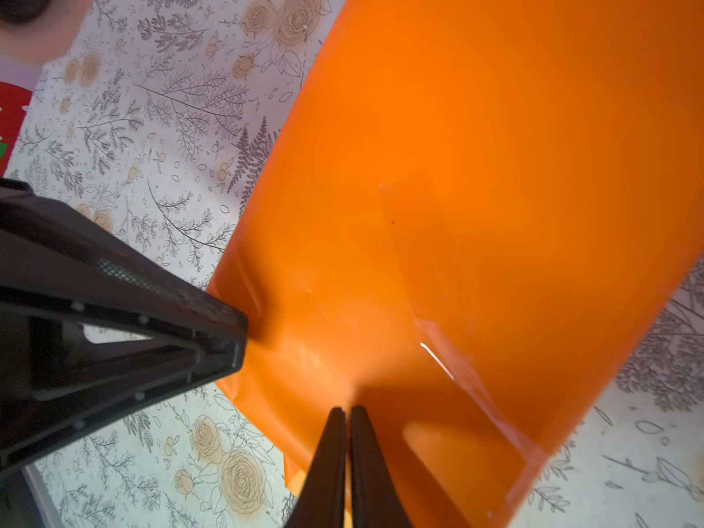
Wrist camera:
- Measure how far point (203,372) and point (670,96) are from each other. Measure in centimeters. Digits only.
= 14.8
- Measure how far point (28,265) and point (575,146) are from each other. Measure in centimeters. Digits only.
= 13.9
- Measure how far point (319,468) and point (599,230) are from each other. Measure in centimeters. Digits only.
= 8.6
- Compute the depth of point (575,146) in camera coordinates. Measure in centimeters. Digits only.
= 7.6
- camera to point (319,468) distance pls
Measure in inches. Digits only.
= 2.7
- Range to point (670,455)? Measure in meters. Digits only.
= 0.125
